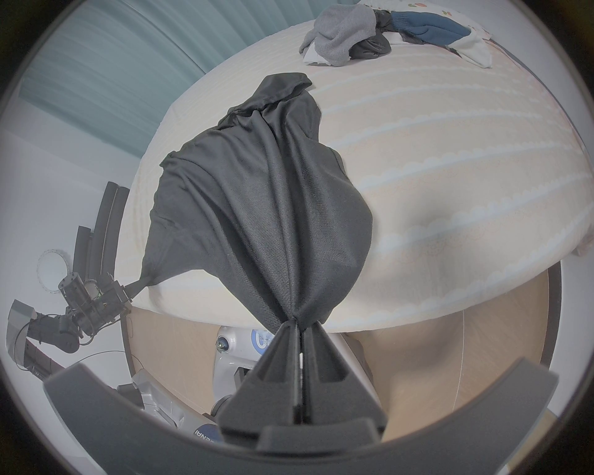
how much behind the surface at (x=185, y=266) is the surface at (x=178, y=361)
[1] 578 mm
[2] 152 mm
[3] 296 mm
1
What depth would a depth sensor at the camera report for the surface at (x=194, y=264)?
[1] 251 mm
[2] 116 mm
1
At what distance from the camera does the surface at (x=350, y=302) appear?
[1] 36 mm
[2] 337 mm
[3] 76 mm
[4] 160 mm
4
Which one is farther, camera-wise: the surface at (x=238, y=140) or the surface at (x=426, y=160)?
[1] the surface at (x=426, y=160)
[2] the surface at (x=238, y=140)
2
I need the actual distance from the surface at (x=426, y=160) to the surface at (x=178, y=361), not the on-screen one.
[1] 1611 mm
[2] 2569 mm
1
Estimate the distance from the camera to the surface at (x=198, y=313).
[1] 456 mm
[2] 243 mm
2
Give an estimate of the distance between the surface at (x=194, y=264) and the surface at (x=185, y=266).
[1] 10 mm
[2] 17 mm
[3] 28 mm
[4] 45 mm
3
